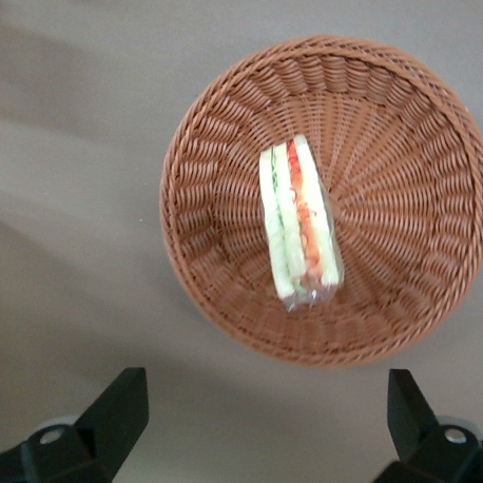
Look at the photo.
With the wrapped triangular white-bread sandwich as the goal, is the required motion of the round reddish-brown wicker basket at 413,175 to the left or to the right in the image?
(A) right
(B) left

B

After the gripper moves 30 cm in its pointing direction, are the fingertips short of the point level with the wrapped triangular white-bread sandwich?
(A) No
(B) Yes

A

Does 30 cm of forward motion undershoot the round reddish-brown wicker basket at 413,175, in terms of where the gripper's fingertips end up?
(A) Yes
(B) No

B

Quick question: up or down in the image to get the gripper away from the wrapped triangular white-bread sandwich?
(A) down
(B) up

A

